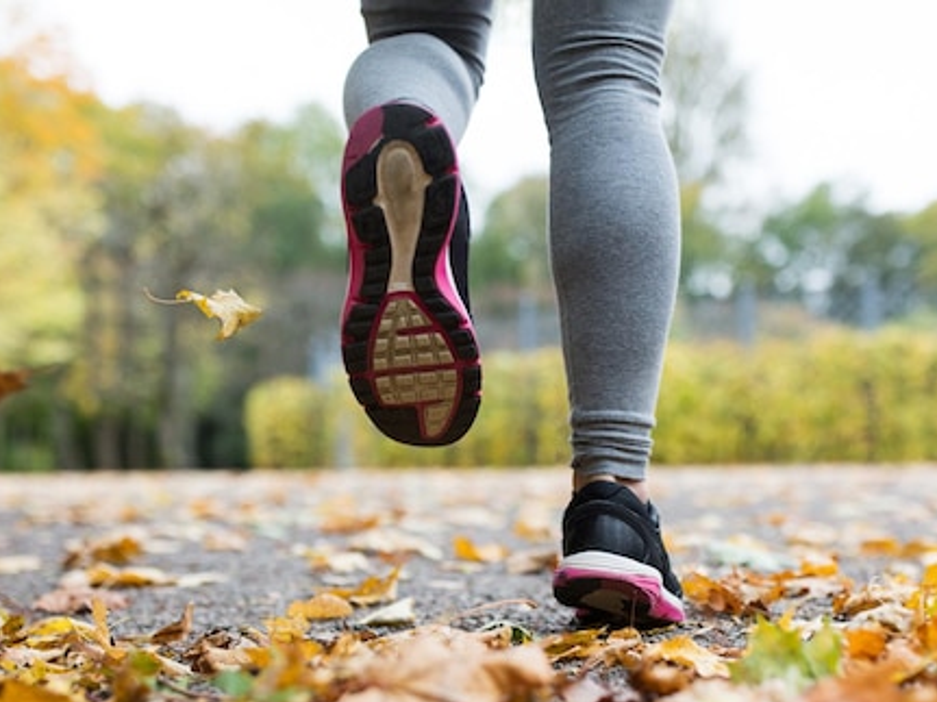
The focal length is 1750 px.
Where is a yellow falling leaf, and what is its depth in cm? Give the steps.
Location: (218, 309)
Edge pixels: (148, 294), (257, 318)
Apparent size = √((257 - 148)² + (318 - 294)²) = 112 px
Real size ≈ 8.5 cm
Distance = focal length · real size / apparent size = 1750 · 8.5 / 112 = 132.8 cm
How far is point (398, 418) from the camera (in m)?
1.328
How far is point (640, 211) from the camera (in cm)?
135.0
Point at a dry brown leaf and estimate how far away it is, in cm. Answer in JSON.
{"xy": [422, 700], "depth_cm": 105.8}
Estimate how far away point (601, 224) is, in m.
1.347
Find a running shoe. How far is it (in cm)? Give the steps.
Location: (407, 277)
Edge pixels: (394, 103), (420, 442)
Apparent size = √((420 - 394)² + (442 - 103)²) = 340 px
Real size ≈ 24.9 cm
Distance = focal length · real size / apparent size = 1750 · 24.9 / 340 = 128.2 cm
